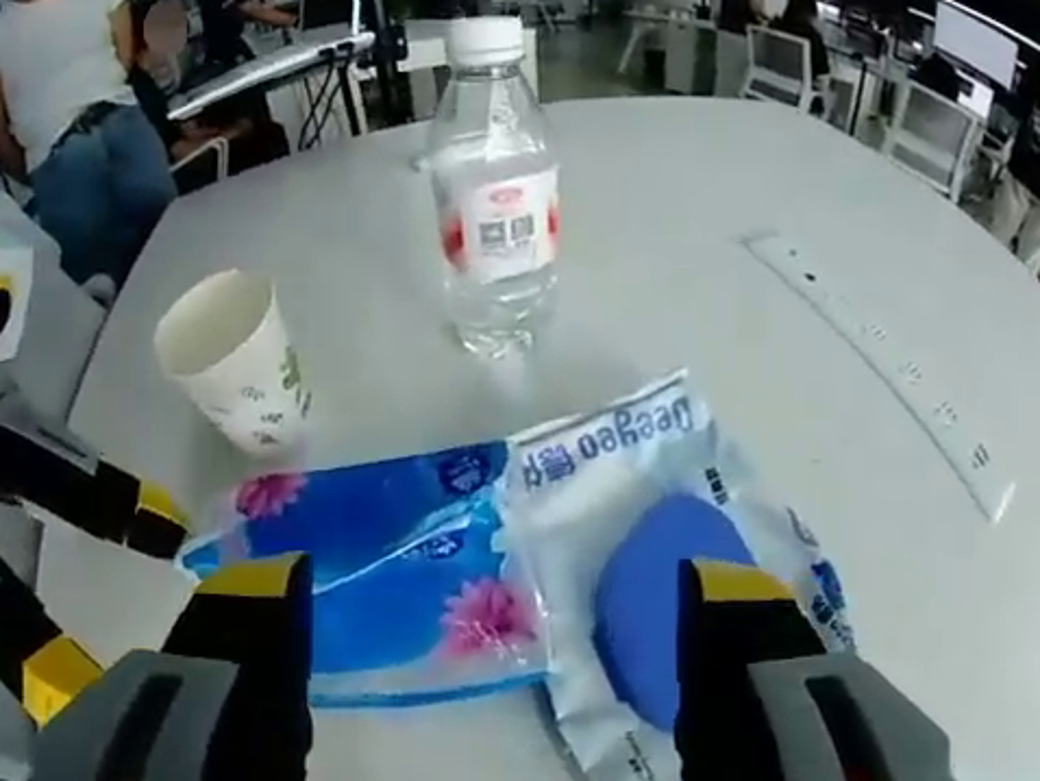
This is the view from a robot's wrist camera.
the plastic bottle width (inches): 2
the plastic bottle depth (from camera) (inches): 7
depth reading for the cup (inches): 7
